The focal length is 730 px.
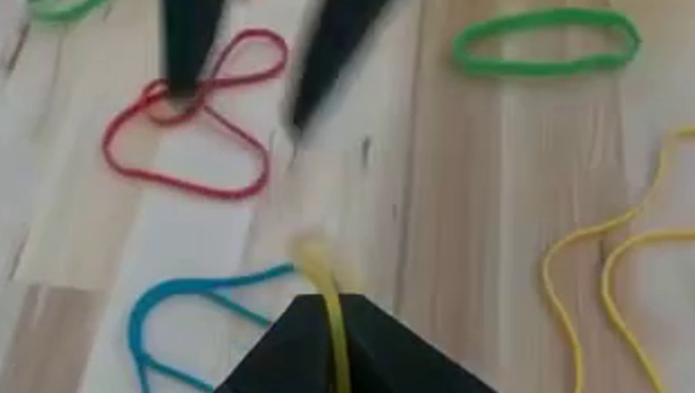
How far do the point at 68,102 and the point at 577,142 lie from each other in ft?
0.671

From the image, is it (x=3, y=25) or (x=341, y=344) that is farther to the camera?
(x=3, y=25)

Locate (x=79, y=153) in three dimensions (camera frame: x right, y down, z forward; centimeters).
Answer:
(-10.7, -1.7, 28.1)

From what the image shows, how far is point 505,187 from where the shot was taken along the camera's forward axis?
10.66 inches

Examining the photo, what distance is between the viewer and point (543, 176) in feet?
0.898

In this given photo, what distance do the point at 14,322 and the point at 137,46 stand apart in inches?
5.28

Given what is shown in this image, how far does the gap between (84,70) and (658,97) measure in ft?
0.770

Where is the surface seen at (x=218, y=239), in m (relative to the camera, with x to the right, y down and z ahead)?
(-0.047, 0.015, 0.260)

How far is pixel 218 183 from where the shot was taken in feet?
0.896

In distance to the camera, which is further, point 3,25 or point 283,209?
point 3,25

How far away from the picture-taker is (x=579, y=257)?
0.837ft

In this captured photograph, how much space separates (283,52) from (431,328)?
5.34 inches

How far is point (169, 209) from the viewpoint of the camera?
26.7 cm

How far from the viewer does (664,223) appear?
0.262 m

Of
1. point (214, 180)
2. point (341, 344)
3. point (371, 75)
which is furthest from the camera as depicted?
point (371, 75)

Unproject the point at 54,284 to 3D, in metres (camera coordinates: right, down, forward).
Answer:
(-0.104, 0.031, 0.249)

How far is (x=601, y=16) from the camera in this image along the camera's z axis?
318mm

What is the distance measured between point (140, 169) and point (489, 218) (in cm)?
13.2

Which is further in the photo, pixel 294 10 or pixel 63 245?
pixel 294 10

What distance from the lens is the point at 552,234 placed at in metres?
0.260

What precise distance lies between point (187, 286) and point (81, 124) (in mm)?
91

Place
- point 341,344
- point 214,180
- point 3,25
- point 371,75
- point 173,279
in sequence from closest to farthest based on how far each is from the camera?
point 341,344
point 173,279
point 214,180
point 371,75
point 3,25

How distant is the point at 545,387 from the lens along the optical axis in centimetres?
23.0
